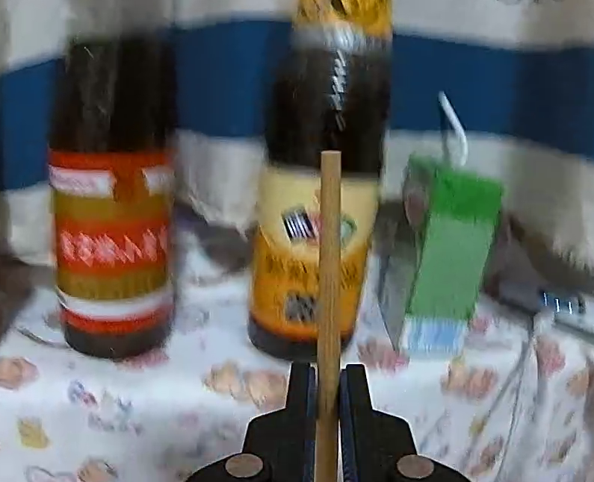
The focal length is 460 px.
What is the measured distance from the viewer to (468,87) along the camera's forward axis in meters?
0.268

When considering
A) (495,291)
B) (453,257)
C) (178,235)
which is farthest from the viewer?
(495,291)

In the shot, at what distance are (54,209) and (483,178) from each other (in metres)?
0.217

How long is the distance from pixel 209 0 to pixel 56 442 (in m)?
0.233

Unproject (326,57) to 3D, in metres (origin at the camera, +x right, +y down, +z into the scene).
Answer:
(0.013, -0.082, 0.194)

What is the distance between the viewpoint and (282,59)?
0.681ft

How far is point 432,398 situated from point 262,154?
0.165 metres

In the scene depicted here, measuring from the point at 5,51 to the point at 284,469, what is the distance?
225 millimetres

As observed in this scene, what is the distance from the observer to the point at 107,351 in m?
0.212

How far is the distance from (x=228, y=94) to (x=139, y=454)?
0.186 metres

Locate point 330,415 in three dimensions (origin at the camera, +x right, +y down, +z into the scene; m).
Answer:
(0.009, 0.047, 0.116)

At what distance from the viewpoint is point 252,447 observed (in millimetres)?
88

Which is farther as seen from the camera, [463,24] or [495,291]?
[495,291]

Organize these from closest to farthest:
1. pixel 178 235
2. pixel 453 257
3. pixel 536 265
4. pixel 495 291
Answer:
1. pixel 453 257
2. pixel 178 235
3. pixel 495 291
4. pixel 536 265

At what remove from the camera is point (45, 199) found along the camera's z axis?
0.212 meters

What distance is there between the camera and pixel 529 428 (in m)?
0.281

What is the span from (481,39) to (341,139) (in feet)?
0.459

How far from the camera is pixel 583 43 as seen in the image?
0.194 m

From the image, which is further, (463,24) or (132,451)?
(463,24)

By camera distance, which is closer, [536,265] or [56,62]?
[56,62]

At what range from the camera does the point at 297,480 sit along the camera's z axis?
7.6 cm

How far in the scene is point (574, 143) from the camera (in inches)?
8.27

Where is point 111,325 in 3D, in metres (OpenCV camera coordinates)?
(-0.090, 0.040, 0.208)
